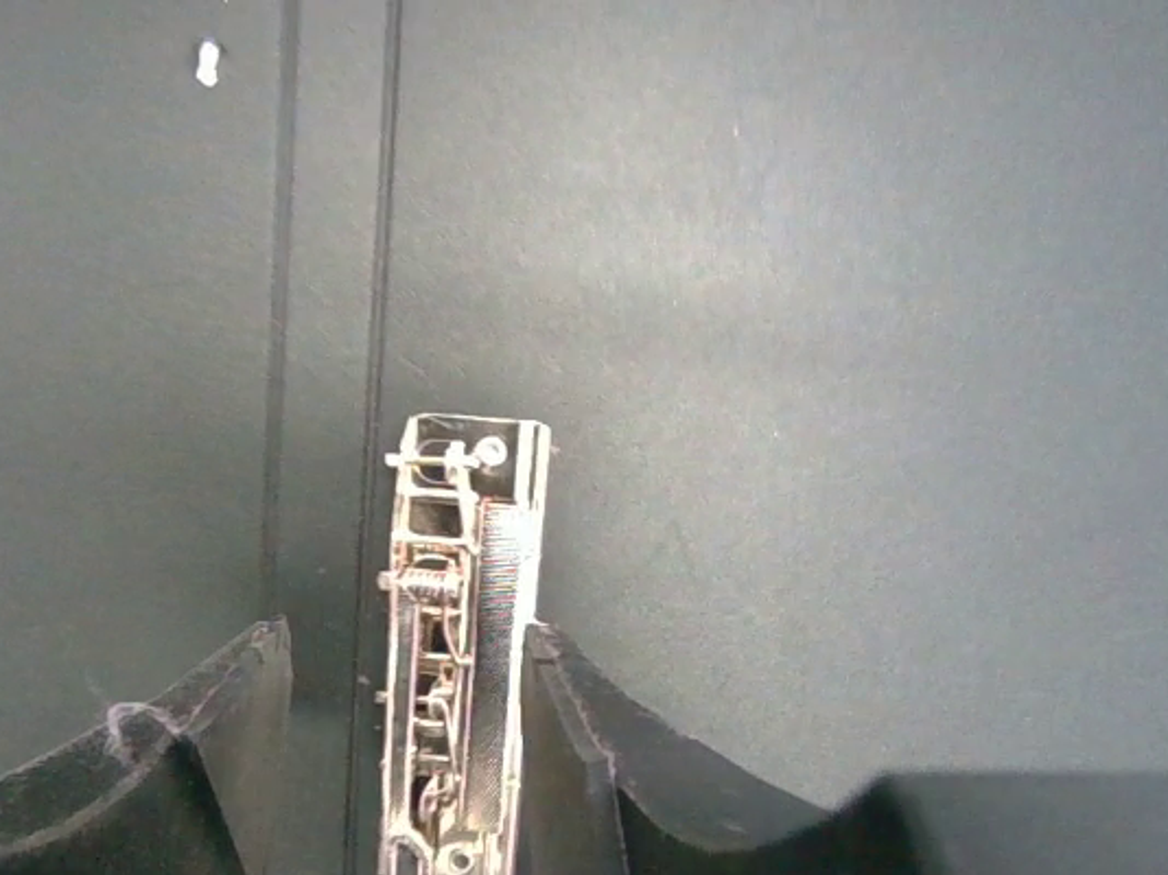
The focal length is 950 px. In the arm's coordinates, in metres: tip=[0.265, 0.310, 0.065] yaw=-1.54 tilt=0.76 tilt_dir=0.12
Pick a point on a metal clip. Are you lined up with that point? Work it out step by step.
Metal clip: pixel (464, 657)
Going straight down, the gripper lands at: (419, 606)
Error right in the image: about 0.008 m
Error up in the image: about -0.012 m
Image right, in the arm's axes = (cos(yaw), sin(yaw)) = (cos(-1.54), sin(-1.54)) = (0.031, -1.000)
Image up, in the arm's axes = (-sin(yaw), cos(yaw)) = (1.000, 0.031)
Move = error right * image right + error up * image up = 0.008 * (0.031, -1.000) + (-0.012) * (1.000, 0.031) = (-0.012, -0.008) m
New position = tip + move = (0.265, 0.310) + (-0.012, -0.008) = (0.253, 0.302) m
Distance to move = sqrt((-0.012)^2 + (-0.008)^2) = 0.014 m
Lined up (within 0.02 m)? 0.014 < 0.02, so yes
